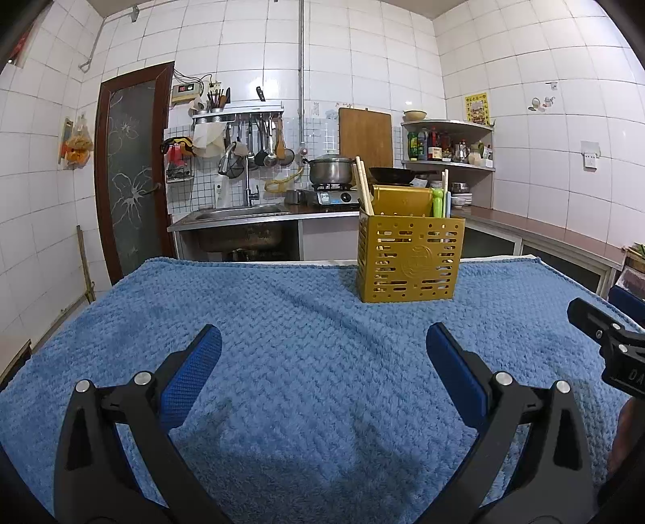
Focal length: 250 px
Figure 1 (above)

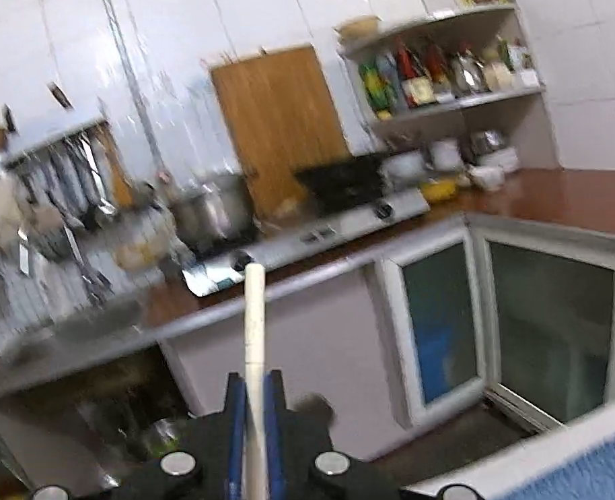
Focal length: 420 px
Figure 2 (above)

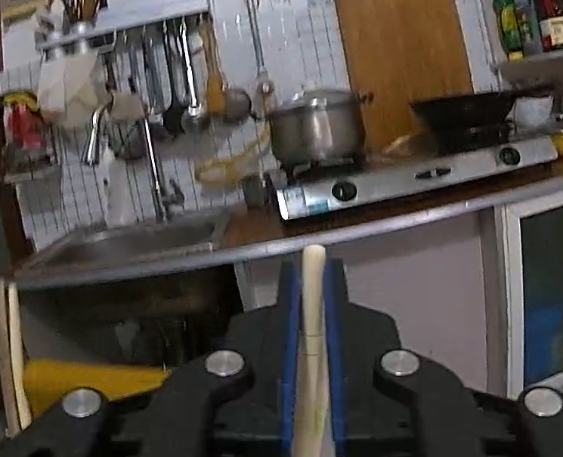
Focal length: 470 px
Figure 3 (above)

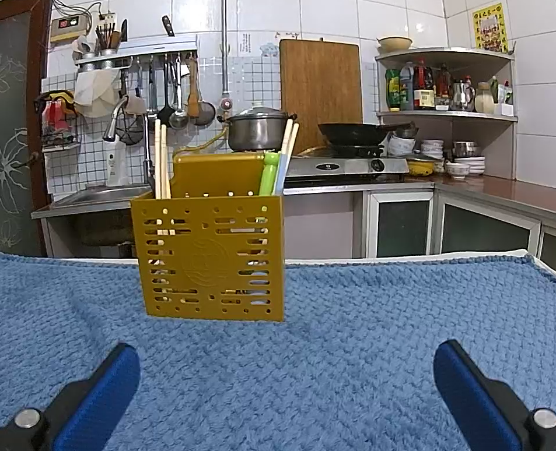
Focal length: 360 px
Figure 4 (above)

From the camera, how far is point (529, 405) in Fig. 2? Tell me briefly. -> It's roughly 3.6 feet from the lens.
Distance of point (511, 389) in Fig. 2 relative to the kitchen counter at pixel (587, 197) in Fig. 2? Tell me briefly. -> I get 2.1 feet.
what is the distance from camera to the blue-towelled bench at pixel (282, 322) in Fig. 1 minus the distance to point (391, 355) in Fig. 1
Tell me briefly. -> Something like 0.2 feet.
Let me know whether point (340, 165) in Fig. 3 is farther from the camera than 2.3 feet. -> Yep.
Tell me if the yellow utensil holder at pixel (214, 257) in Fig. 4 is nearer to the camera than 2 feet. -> Yep.
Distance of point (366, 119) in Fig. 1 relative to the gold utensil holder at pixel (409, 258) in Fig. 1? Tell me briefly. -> approx 5.4 feet
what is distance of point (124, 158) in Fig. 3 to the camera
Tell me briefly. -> That's 4.7 feet.
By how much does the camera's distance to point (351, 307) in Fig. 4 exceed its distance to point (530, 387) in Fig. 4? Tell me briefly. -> About 0.5 feet.
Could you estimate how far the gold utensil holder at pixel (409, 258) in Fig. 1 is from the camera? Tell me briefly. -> Maybe 1.1 feet.
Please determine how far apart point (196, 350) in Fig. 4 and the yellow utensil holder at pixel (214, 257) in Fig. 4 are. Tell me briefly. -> I'd say 0.3 feet.
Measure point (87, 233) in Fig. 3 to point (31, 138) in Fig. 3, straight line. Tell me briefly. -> My estimate is 1.3 feet.
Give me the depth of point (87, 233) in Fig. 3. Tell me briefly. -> 4.5 feet or so.
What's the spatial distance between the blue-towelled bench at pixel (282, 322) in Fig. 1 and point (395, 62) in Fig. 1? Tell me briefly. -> Best guess: 7.3 feet.
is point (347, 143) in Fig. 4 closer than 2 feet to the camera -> Nope.
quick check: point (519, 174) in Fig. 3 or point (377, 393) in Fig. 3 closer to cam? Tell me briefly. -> Going with point (377, 393) in Fig. 3.
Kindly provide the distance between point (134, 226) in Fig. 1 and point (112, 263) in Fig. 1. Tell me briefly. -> Straight line: 1.2 feet.
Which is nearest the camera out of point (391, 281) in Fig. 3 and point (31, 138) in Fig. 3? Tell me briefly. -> It's point (391, 281) in Fig. 3.
